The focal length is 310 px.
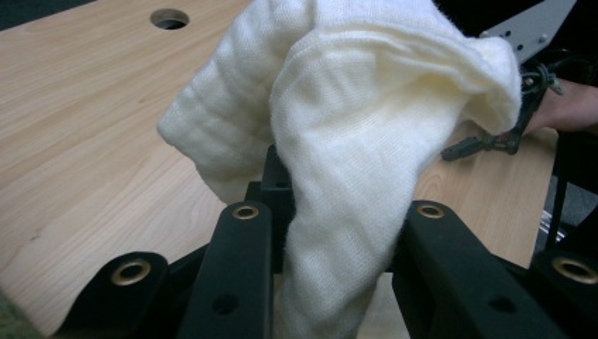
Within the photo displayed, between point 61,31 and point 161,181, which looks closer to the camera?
point 161,181

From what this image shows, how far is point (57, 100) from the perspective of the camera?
0.306m

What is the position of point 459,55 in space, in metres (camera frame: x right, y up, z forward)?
(0.040, 0.029, 0.077)

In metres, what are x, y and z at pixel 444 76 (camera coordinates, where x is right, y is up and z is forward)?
(0.039, 0.025, 0.081)

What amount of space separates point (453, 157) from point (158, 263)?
0.353 m

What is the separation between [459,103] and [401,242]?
0.042 meters

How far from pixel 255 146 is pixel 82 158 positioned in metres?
0.237

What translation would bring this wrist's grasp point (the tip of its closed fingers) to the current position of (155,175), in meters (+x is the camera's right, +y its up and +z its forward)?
(-0.143, -0.004, 0.171)

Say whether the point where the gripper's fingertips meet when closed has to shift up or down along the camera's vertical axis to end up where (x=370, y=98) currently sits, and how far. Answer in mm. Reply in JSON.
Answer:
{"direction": "up", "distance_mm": 21}

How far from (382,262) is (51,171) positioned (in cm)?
30.4

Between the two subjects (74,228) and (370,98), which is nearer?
(370,98)

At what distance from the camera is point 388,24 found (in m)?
0.075

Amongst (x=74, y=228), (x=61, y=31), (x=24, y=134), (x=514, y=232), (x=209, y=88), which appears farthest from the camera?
(x=61, y=31)

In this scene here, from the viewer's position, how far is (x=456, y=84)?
0.082 meters

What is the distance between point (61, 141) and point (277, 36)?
11.36 inches

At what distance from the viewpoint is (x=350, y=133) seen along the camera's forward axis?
3.13 inches

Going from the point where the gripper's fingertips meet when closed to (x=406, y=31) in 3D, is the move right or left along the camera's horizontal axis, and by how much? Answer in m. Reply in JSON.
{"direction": "right", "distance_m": 0.017}

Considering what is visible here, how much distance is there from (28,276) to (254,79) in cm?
24.1

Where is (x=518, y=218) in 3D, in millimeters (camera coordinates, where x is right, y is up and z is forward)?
(244, -54, 339)

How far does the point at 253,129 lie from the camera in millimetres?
117

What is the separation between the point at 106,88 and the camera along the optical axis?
328 millimetres

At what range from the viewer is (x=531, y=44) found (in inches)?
11.47

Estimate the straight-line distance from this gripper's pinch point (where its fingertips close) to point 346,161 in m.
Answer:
0.035

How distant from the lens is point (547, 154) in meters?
0.413

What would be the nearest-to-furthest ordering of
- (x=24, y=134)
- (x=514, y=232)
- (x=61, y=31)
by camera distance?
(x=24, y=134), (x=514, y=232), (x=61, y=31)

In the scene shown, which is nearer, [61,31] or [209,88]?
[209,88]

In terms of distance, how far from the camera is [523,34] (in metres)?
0.296
